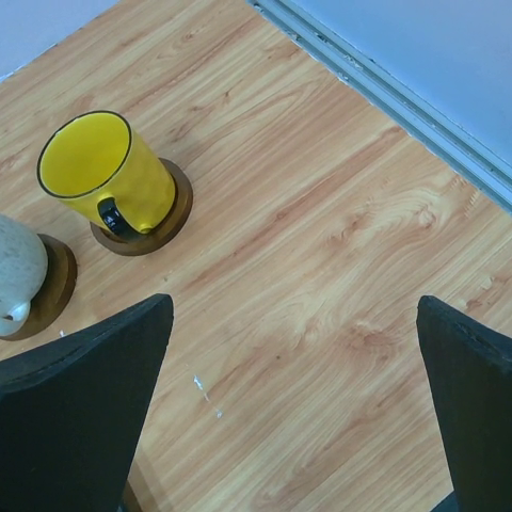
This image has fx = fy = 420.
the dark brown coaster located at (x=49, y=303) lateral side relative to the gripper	left
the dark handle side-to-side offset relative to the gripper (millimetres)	left by 152
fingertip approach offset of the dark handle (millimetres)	153
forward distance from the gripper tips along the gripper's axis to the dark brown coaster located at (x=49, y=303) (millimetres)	134
